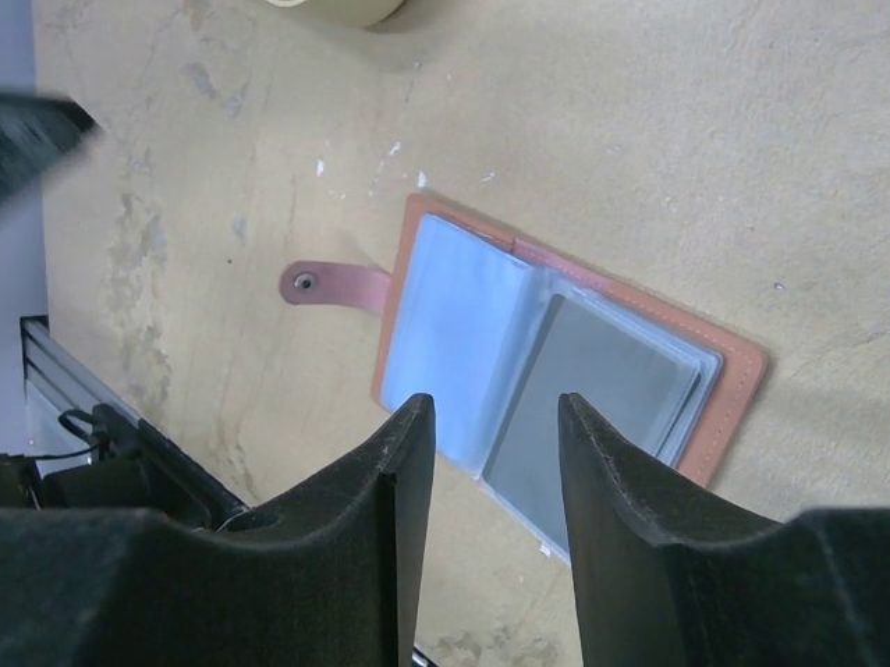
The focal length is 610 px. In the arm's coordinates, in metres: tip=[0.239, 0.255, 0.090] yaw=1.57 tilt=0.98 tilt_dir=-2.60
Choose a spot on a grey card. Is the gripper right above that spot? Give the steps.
Grey card: pixel (591, 361)
Going straight down, the gripper lands at: (625, 369)
Gap right in the image ≈ -0.013 m
Gap up in the image ≈ 0.002 m
Image right, in the arm's axes = (cos(yaw), sin(yaw)) = (cos(1.57), sin(1.57)) = (0.001, 1.000)
Image up, in the arm's axes = (-sin(yaw), cos(yaw)) = (-1.000, 0.001)
Move = gap right * image right + gap up * image up = -0.013 * (0.001, 1.000) + 0.002 * (-1.000, 0.001) = (-0.002, -0.013) m
Goal = tip + move = (0.239, 0.255) + (-0.002, -0.013) = (0.237, 0.242) m
Length of the move = sqrt((-0.002)^2 + (-0.013)^2) = 0.013 m
Lined up (within 0.02 m)? 0.013 < 0.02, so yes
